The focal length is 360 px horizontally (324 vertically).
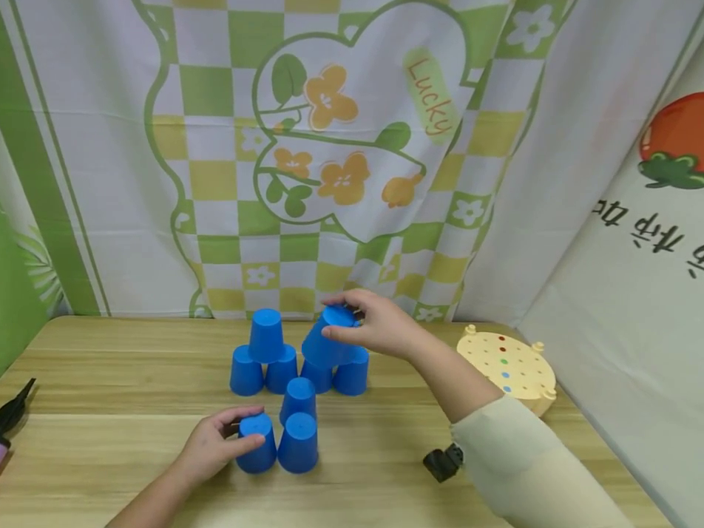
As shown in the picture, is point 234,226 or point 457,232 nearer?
point 234,226

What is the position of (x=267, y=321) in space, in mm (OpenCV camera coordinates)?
(-129, 97, 536)

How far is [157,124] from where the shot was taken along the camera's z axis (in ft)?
1.60

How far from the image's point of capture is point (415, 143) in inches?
21.39

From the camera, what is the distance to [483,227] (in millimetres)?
699

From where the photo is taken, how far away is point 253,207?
0.59 meters

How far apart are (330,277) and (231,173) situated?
28.1cm

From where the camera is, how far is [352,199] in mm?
616

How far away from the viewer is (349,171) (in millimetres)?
580

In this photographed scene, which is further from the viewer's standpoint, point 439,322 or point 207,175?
point 439,322

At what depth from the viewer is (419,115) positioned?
52.8 cm

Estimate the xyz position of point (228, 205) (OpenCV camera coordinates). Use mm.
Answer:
(-209, -110, 583)

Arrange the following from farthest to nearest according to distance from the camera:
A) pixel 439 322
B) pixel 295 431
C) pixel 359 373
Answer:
pixel 439 322
pixel 359 373
pixel 295 431

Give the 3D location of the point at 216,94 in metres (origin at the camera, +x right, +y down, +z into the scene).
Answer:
(-0.198, -0.275, 0.499)

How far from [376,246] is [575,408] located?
1.547 feet

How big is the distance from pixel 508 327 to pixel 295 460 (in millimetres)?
591

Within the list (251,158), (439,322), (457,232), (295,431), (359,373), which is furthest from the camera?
(439,322)

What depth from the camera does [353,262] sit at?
67.1 cm

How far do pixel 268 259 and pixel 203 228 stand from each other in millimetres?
134

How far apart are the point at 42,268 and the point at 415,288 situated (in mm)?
766

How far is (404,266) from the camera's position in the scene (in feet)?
2.42

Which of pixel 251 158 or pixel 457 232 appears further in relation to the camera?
pixel 457 232

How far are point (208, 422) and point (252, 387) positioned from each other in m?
0.15
